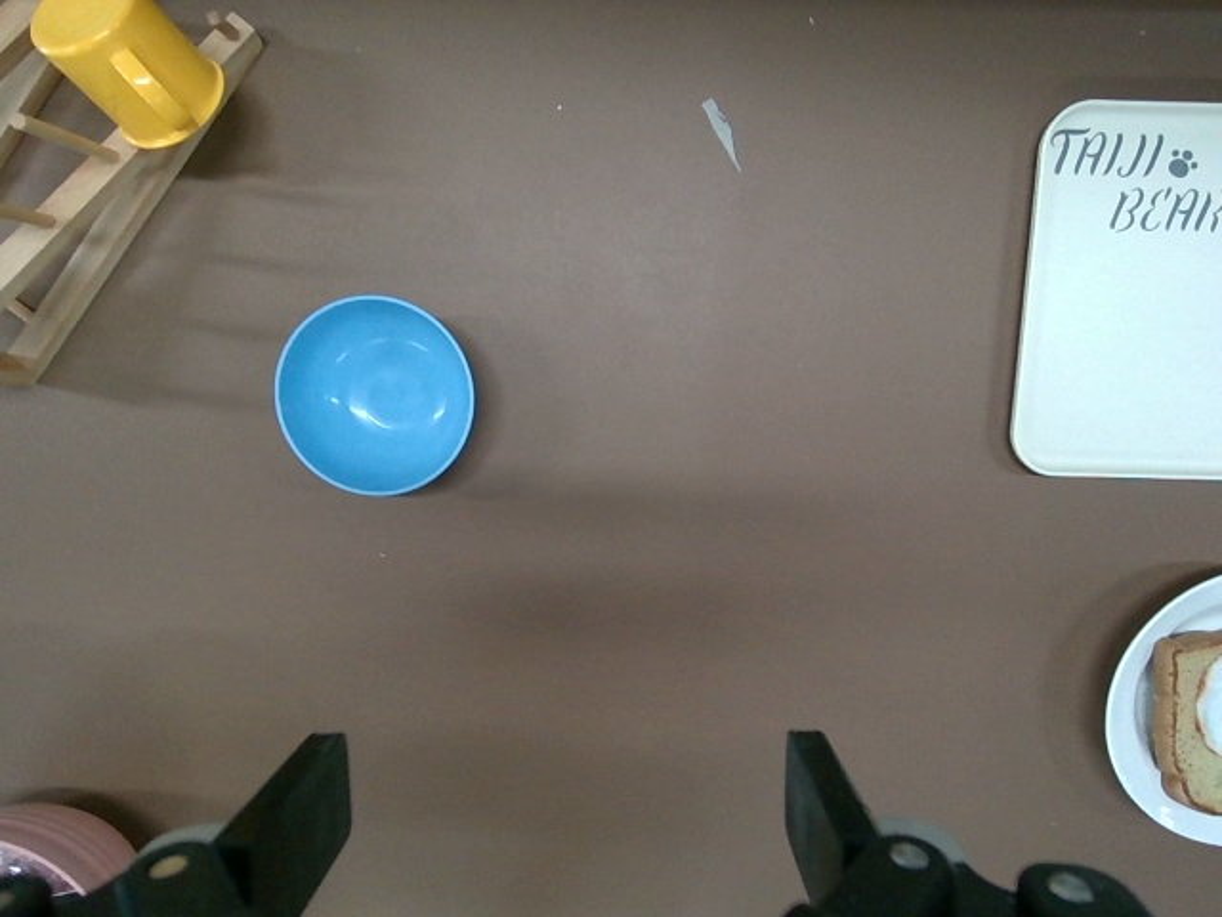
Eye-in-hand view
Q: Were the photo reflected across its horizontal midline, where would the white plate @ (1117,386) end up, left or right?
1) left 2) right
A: 2) right
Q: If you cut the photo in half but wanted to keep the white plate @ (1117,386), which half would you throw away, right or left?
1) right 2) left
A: 2) left
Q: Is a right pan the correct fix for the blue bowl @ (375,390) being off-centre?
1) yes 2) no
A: 2) no
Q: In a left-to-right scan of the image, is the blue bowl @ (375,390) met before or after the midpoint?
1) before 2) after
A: 1) before
